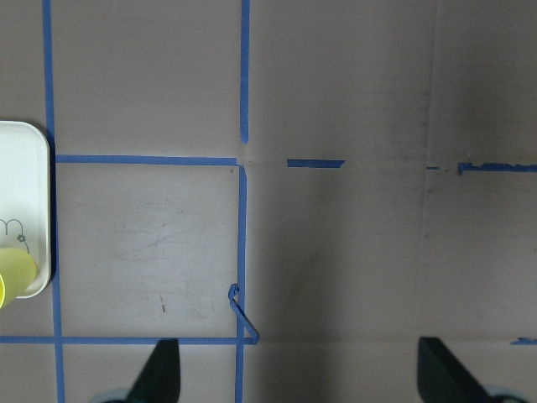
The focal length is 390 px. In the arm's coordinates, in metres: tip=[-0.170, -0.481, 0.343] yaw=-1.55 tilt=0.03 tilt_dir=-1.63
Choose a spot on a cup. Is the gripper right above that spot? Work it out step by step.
Cup: at (18, 264)
Where the gripper would land: (271, 218)
Offset right in the picture: about -0.304 m
Offset up in the picture: about -0.044 m
Picture right, in the arm's axes = (cos(yaw), sin(yaw)) = (cos(-1.55), sin(-1.55)) = (0.021, -1.000)
Picture up, in the arm's axes = (-sin(yaw), cos(yaw)) = (1.000, 0.021)
Move = offset right * picture right + offset up * picture up = -0.304 * (0.021, -1.000) + (-0.044) * (1.000, 0.021) = (-0.050, 0.303) m
New position = tip + move = (-0.170, -0.481) + (-0.050, 0.303) = (-0.220, -0.178) m
Distance to move = sqrt((-0.050)^2 + 0.303^2) = 0.307 m
Lined up (within 0.02 m)? 0.307 >= 0.02, so no
